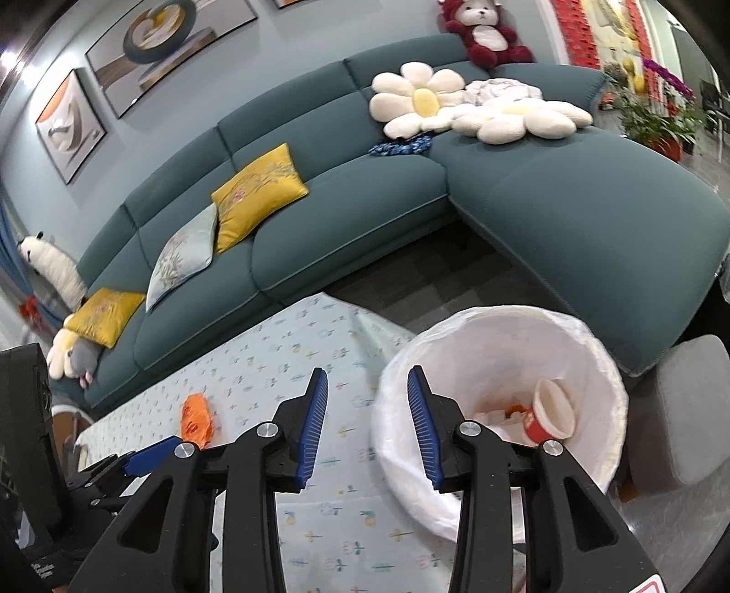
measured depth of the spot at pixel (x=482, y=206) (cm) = 65.0
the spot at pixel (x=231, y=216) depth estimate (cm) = 97.6
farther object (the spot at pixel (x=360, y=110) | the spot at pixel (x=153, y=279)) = spot at pixel (x=360, y=110)
